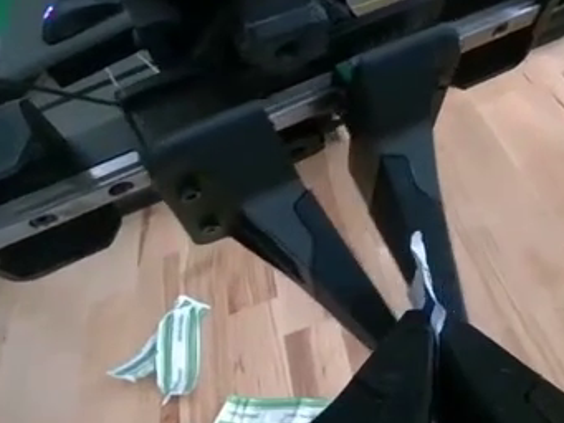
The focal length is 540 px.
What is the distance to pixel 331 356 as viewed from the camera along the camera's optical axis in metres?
0.384

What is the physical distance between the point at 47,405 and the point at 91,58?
0.501m

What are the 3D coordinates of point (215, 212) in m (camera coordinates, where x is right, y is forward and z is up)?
(-0.017, 0.150, 0.000)

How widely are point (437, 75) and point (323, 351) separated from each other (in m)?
0.284

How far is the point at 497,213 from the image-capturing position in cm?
40.4

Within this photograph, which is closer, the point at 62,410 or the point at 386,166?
the point at 386,166

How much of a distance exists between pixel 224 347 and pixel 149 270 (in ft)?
0.446

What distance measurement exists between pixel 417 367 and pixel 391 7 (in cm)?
11.2

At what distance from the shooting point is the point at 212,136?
13.0 cm

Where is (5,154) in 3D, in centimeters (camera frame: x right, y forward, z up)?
(-5.9, 13.1, 1.2)

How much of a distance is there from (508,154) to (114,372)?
14.68 inches

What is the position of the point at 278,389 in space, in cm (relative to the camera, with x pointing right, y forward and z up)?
(-0.1, 38.4, -12.7)

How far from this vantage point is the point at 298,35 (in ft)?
0.454

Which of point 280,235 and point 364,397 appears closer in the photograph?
point 364,397

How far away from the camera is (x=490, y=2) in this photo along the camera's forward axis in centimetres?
15.7

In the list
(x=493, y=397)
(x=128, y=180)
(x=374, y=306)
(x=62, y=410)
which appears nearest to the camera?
(x=493, y=397)

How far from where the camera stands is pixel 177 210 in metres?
0.144

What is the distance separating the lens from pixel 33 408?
47.1 centimetres

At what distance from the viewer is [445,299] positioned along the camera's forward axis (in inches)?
5.05

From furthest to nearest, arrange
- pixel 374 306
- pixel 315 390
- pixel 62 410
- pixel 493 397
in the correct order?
pixel 62 410 > pixel 315 390 > pixel 374 306 > pixel 493 397

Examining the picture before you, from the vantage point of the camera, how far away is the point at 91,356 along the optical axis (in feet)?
1.585

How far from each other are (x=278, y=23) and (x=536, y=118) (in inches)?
15.43

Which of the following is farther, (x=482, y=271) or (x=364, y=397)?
(x=482, y=271)
